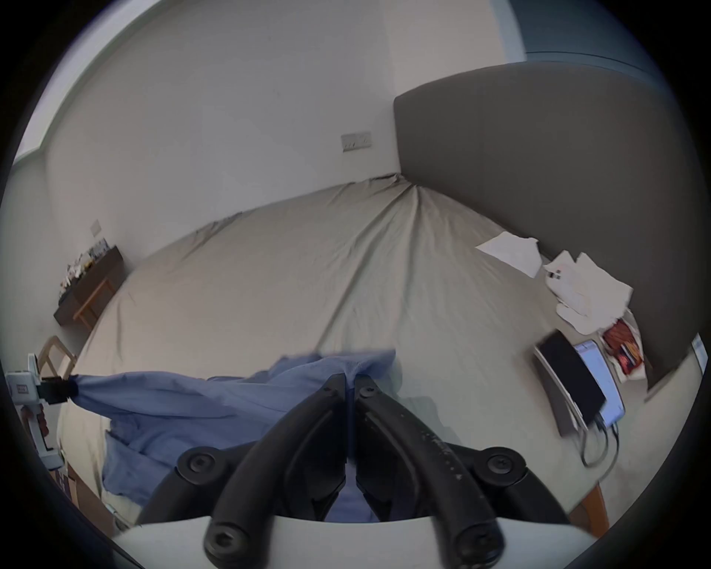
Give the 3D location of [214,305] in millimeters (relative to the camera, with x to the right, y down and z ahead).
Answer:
(-363, 53, 464)

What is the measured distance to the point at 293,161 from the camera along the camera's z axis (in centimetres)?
104.4

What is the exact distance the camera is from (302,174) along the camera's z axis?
1.100 m

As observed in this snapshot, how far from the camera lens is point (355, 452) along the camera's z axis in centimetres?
7.8

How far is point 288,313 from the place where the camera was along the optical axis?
1.329 ft

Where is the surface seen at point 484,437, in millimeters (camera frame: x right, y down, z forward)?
(157, 186, 180)

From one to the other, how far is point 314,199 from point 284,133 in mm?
450

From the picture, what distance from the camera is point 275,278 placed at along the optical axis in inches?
20.13

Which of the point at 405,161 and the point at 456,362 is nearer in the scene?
the point at 456,362

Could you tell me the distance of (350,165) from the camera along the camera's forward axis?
1.125m

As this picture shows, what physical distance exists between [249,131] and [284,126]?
0.204m

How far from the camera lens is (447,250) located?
48.3 centimetres

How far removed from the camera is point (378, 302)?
0.390 metres

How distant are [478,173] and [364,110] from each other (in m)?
0.825

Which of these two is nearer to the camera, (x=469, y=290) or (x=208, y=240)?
(x=469, y=290)

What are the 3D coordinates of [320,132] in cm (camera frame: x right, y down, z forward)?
(-19.8, -85.7, 97.6)

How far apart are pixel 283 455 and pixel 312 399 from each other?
0.102ft

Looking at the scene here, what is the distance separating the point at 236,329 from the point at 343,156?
1112 mm

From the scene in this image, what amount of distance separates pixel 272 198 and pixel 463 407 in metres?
1.314

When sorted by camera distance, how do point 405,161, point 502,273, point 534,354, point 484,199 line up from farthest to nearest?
point 405,161
point 484,199
point 502,273
point 534,354

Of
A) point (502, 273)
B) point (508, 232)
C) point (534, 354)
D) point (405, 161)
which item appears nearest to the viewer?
point (534, 354)

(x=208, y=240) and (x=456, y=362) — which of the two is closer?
(x=456, y=362)

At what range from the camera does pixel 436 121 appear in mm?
630
